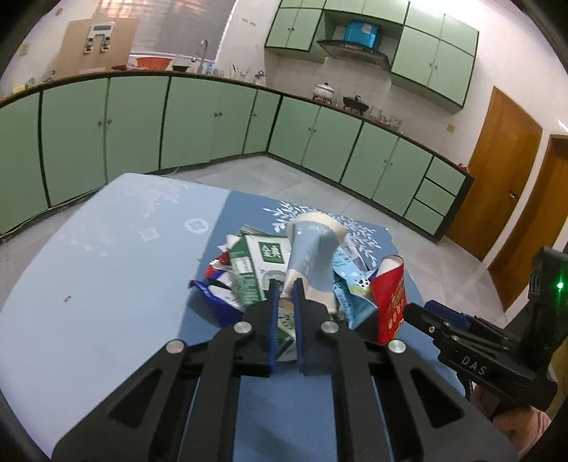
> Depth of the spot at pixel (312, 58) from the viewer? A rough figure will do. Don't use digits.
two hundred six centimetres
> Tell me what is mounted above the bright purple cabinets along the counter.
The cabinets are pale green, not purple; more green cabinets are mounted above.
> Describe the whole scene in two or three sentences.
A pile of crumpled packaging in green, white, blue and red sits on a white and blue floral cloth, with a black gripper reaching in from the bottom of the view. Behind it is a kitchen with pale green cabinets along a long counter and more mounted on the wall. A brown wooden door stands on the right.
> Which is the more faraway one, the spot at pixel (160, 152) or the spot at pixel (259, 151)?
the spot at pixel (259, 151)
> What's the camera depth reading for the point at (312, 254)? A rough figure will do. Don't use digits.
fifteen centimetres
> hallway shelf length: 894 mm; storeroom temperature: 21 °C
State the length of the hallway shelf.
The hallway shelf is 894 mm long.
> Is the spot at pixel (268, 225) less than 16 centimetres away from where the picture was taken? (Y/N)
N
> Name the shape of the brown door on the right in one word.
Rectangular
